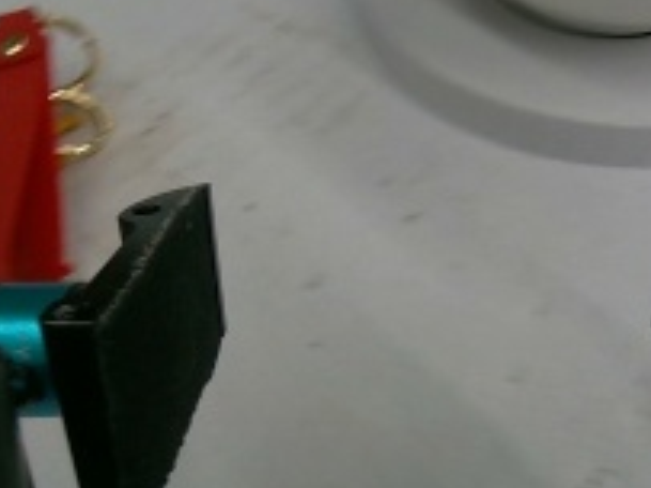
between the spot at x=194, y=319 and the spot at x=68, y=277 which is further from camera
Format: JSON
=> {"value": "spot at x=68, y=277"}
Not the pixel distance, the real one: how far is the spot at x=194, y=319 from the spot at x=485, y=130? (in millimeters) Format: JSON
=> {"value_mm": 124}
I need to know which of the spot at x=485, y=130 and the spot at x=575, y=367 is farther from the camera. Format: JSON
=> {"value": "spot at x=485, y=130"}
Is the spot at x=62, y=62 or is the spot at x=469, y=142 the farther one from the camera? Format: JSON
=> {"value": "spot at x=62, y=62"}
